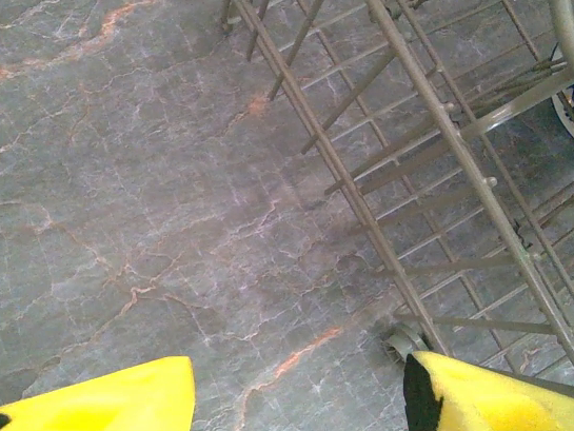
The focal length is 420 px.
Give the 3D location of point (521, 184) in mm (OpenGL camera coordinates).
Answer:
(198, 26, -344)

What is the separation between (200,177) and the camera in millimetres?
280

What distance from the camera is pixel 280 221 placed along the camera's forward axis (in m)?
0.29

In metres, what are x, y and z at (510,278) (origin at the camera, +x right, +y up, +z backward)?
(0.177, -0.050, -0.322)

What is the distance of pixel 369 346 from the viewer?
284mm

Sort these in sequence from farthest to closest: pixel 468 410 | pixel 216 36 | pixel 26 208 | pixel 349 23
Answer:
1. pixel 349 23
2. pixel 216 36
3. pixel 26 208
4. pixel 468 410

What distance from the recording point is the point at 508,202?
337 mm

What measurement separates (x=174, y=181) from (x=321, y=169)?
10.4cm

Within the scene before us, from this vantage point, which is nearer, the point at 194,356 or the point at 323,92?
the point at 194,356

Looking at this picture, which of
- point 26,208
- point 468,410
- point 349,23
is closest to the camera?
point 468,410

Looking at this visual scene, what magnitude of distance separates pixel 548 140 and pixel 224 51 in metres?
0.29

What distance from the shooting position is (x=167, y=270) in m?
0.26

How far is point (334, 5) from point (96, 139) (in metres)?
0.21

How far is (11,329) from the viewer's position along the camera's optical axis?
235mm

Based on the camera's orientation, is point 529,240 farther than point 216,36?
Yes

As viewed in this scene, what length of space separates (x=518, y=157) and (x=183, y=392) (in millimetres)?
352

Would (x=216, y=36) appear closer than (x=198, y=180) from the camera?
No

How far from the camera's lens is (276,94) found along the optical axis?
0.30 metres

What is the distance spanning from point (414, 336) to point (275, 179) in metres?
0.14

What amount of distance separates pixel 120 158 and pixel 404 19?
10.09 inches

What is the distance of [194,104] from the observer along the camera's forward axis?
11.36 inches

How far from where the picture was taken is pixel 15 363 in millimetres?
232

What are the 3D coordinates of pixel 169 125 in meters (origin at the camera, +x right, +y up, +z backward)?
(-0.080, 0.060, -0.281)
